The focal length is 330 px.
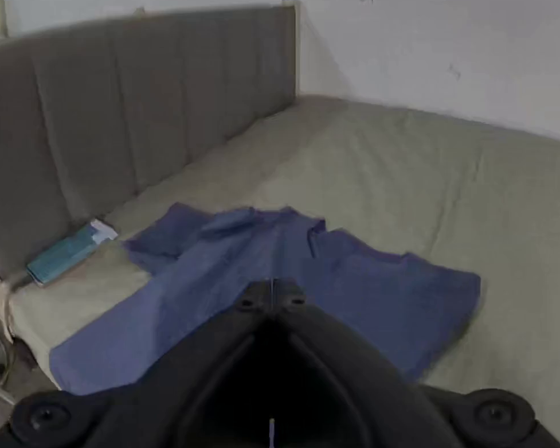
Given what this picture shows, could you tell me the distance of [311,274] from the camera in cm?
46.6

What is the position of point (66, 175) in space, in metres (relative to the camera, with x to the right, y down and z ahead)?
(-0.349, -0.063, 0.455)

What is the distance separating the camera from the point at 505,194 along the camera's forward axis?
0.611 meters

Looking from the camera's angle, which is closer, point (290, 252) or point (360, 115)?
point (290, 252)

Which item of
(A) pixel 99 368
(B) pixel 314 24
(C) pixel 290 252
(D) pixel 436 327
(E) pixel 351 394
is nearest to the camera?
(E) pixel 351 394

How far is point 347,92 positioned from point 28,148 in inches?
42.27

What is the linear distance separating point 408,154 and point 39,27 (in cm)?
276.8

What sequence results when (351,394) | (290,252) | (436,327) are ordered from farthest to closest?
1. (290,252)
2. (436,327)
3. (351,394)

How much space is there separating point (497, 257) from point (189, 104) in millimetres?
681

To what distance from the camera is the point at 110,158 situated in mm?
531

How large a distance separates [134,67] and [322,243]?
45.0 cm

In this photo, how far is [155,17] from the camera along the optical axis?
19.86 inches

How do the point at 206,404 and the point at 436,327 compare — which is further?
the point at 436,327

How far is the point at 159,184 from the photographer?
2.165ft

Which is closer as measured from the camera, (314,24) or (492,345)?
(492,345)

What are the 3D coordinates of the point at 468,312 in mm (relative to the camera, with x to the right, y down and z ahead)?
(250, 131, 392)

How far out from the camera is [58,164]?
43.3cm

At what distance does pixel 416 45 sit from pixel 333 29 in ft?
1.020

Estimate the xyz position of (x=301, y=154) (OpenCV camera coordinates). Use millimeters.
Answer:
(53, -166, 771)

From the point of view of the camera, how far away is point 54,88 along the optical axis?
37.9 cm

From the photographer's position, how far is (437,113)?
1036mm

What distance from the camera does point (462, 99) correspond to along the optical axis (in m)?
0.971

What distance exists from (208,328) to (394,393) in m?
0.051
